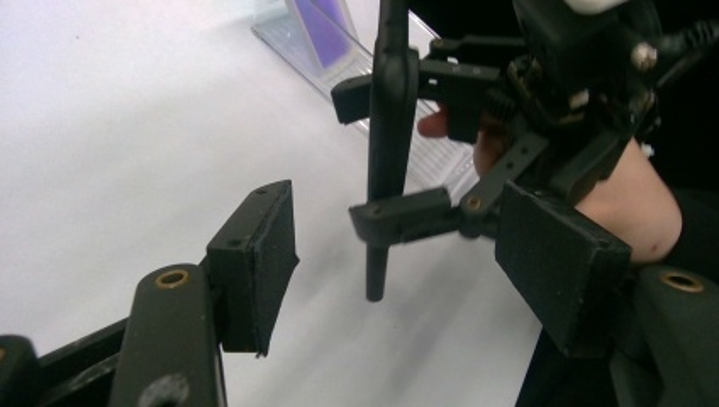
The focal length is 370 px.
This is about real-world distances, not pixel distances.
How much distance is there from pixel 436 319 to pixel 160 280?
0.847ft

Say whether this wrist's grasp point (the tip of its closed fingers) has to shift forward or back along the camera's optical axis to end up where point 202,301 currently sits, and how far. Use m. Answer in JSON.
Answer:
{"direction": "back", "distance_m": 0.046}

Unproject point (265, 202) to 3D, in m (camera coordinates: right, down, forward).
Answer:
(-0.024, 0.000, 0.092)

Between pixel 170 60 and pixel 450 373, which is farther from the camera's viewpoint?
pixel 170 60

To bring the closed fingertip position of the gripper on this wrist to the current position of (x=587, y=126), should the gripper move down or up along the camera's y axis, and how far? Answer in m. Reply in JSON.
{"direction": "up", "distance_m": 0.035}

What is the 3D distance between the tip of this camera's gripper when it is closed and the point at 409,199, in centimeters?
4.0

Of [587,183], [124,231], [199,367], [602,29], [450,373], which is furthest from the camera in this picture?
[450,373]

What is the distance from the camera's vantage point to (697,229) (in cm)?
23.9

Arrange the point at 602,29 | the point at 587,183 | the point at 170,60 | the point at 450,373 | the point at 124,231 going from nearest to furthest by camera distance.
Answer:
1. the point at 602,29
2. the point at 587,183
3. the point at 124,231
4. the point at 450,373
5. the point at 170,60

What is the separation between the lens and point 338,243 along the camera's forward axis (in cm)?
29.3

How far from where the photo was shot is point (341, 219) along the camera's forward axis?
30.4 centimetres

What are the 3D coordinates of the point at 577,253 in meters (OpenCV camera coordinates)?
(0.044, 0.010, 0.075)

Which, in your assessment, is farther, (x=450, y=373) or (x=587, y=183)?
(x=450, y=373)

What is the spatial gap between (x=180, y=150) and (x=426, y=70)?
0.627 ft

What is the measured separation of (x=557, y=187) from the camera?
0.153 m

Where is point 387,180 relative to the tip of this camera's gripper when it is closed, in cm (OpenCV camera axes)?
(0.2, -1.2, 4.6)

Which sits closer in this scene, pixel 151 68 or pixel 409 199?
pixel 409 199

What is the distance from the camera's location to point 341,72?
0.385m

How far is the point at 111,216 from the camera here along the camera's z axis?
23.6cm

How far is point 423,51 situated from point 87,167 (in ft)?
1.241

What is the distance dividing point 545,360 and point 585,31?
11.36 inches

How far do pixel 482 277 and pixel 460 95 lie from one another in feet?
0.646

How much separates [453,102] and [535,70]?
42 mm

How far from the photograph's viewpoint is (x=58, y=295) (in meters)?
0.206

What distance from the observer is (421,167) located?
0.368 m

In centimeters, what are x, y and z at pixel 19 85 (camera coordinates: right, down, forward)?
(-23.3, -8.1, 25.1)

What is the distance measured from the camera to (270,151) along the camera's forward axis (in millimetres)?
308
